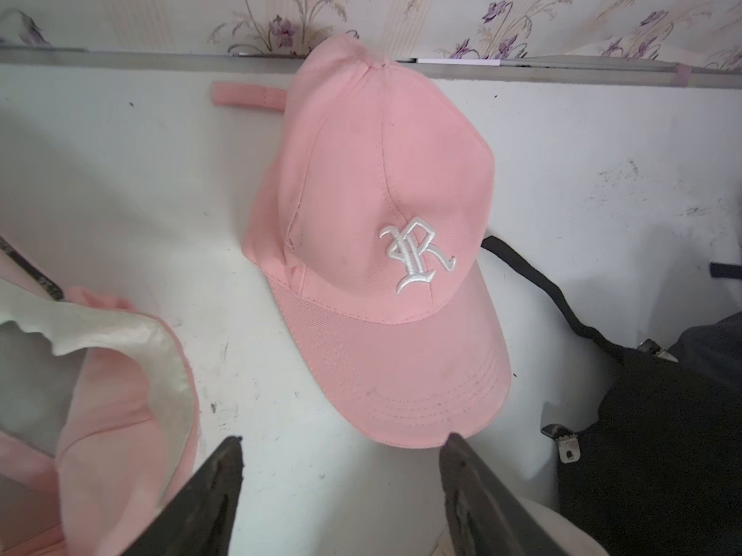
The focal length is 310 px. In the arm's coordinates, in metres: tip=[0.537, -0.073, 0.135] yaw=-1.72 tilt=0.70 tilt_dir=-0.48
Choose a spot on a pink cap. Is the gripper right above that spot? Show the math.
Pink cap: at (367, 221)
Where the gripper would land: (295, 387)
Offset right in the picture ≈ 0.036 m
Offset up in the picture ≈ 0.099 m
Picture right, in the arm's axes = (cos(yaw), sin(yaw)) = (cos(-1.72), sin(-1.72)) = (-0.149, -0.989)
Picture up, in the arm's axes = (-sin(yaw), cos(yaw)) = (0.989, -0.149)
Move = offset right × picture right + offset up × picture up = 0.036 × (-0.149, -0.989) + 0.099 × (0.989, -0.149) = (0.093, -0.050) m
New position = tip + move = (0.537, -0.073) + (0.093, -0.050) = (0.630, -0.123) m
Length of the move = √(0.093² + (-0.050)²) = 0.106 m
Lined up (within 0.02 m)? 0.106 ≥ 0.02, so no
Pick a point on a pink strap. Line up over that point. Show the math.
Pink strap: at (228, 93)
Where the gripper would land: (295, 387)
Offset right in the picture ≈ -0.058 m
Offset up in the picture ≈ 0.205 m
Picture right, in the arm's axes = (cos(yaw), sin(yaw)) = (cos(-1.72), sin(-1.72)) = (-0.149, -0.989)
Picture up, in the arm's axes = (-sin(yaw), cos(yaw)) = (0.989, -0.149)
Move = offset right × picture right + offset up × picture up = -0.058 × (-0.149, -0.989) + 0.205 × (0.989, -0.149) = (0.211, 0.027) m
New position = tip + move = (0.537, -0.073) + (0.211, 0.027) = (0.748, -0.046) m
Length of the move = √(0.211² + 0.027²) = 0.213 m
Already lined up (within 0.02 m)? 0.213 ≥ 0.02, so no
